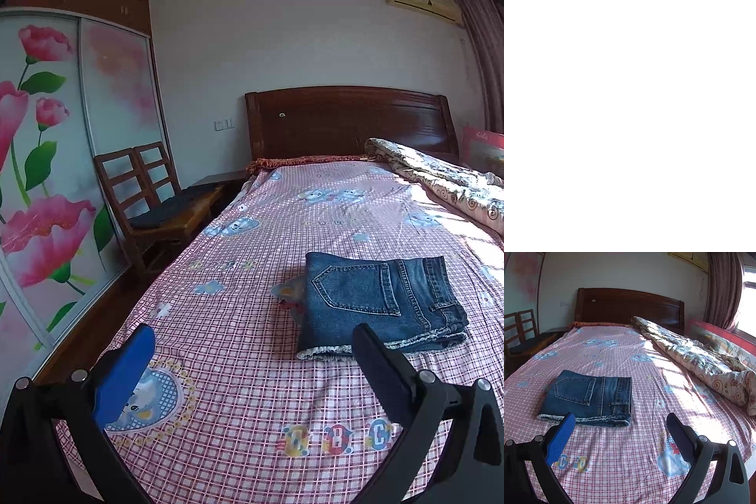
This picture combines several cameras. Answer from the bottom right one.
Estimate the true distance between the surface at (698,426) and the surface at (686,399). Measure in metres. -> 0.14
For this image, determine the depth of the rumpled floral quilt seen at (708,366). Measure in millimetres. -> 597
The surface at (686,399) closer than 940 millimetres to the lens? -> yes
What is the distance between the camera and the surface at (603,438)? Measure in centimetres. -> 27
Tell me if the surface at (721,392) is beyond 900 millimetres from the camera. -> no
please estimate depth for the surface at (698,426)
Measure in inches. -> 13
